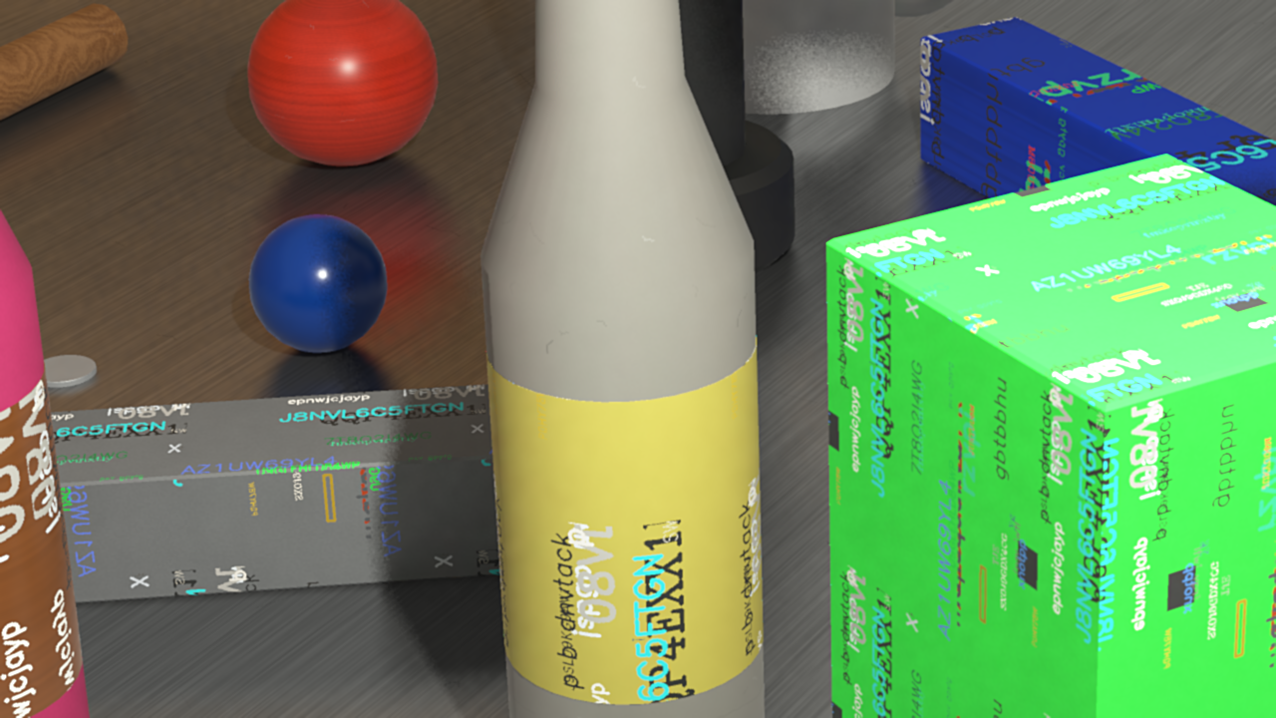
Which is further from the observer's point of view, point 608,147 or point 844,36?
point 844,36

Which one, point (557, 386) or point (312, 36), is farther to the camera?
point (312, 36)

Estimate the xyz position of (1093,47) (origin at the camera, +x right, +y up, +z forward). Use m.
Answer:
(0.176, 0.121, 1.204)

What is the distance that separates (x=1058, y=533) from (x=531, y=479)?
0.772 feet

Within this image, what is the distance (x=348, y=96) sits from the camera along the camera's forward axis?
1.08 metres

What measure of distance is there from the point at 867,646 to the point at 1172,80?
681 mm

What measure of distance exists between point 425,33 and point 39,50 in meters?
0.17

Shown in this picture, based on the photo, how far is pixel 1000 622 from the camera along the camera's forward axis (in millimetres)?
483

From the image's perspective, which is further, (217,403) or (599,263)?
(217,403)

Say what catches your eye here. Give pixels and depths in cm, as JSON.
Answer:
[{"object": "coin", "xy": [69, 370], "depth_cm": 96.2}]

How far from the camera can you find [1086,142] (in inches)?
39.53

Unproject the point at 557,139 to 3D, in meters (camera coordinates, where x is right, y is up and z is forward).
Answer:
(-0.017, 0.046, 0.656)

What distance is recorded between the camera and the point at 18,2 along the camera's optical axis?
4.279 feet

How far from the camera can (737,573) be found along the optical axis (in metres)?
0.70

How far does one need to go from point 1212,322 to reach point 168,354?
55.7 centimetres

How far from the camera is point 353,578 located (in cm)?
83.3

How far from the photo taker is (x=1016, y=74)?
1.04m

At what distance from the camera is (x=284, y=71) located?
1084 millimetres
